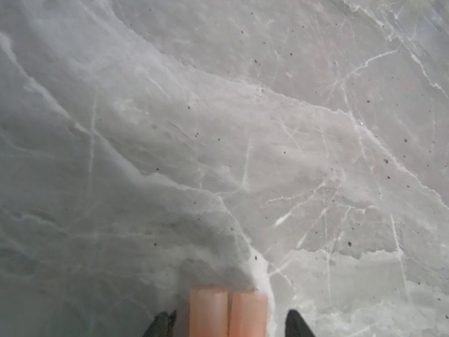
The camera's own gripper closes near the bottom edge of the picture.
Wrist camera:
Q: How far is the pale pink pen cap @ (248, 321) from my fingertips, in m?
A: About 0.013 m.
